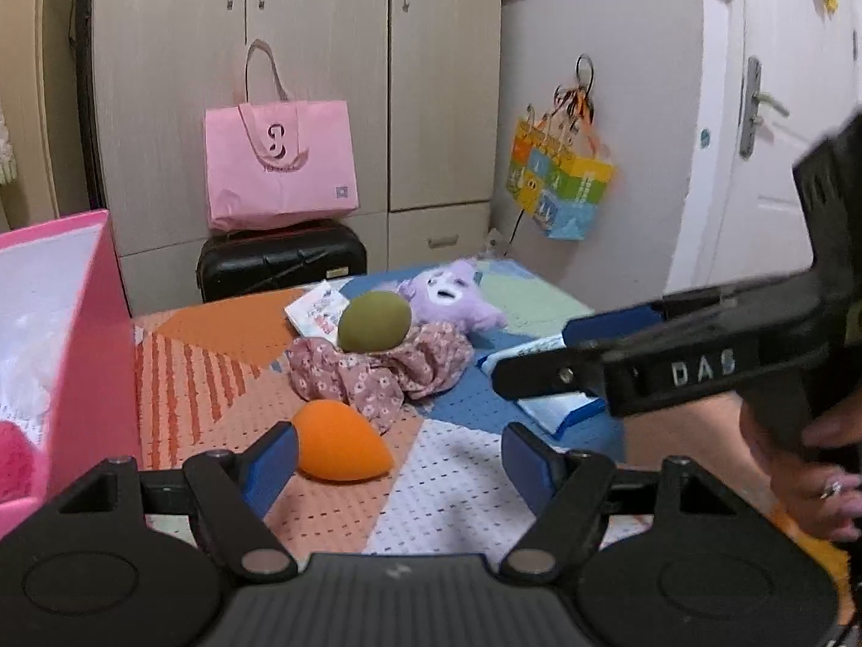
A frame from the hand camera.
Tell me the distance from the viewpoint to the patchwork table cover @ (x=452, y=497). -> about 216 mm
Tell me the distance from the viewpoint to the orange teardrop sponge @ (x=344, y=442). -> about 208 mm
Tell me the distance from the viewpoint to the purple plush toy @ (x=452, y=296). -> about 330 mm
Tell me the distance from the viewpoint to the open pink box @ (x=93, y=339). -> about 172 mm
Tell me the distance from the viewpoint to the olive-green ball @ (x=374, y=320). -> about 267 mm
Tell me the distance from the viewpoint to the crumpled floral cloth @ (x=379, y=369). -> about 261 mm
